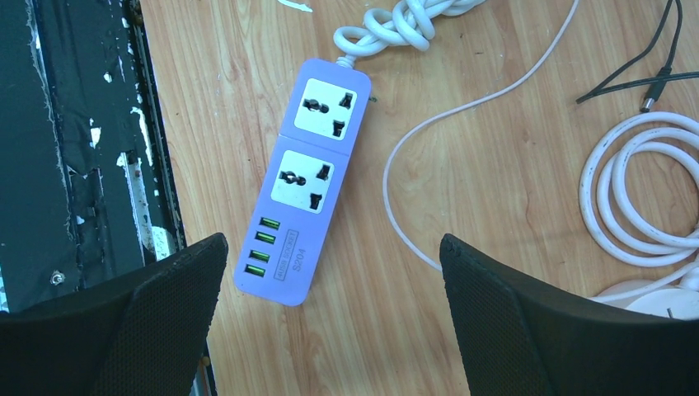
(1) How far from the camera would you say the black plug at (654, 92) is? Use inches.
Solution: about 10.4 inches
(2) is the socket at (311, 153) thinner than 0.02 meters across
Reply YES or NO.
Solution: NO
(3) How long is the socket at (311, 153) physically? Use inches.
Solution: about 6.2 inches
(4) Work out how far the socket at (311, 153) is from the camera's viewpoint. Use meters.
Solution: about 0.229 meters
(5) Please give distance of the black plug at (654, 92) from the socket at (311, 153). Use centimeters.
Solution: about 26.0 centimeters
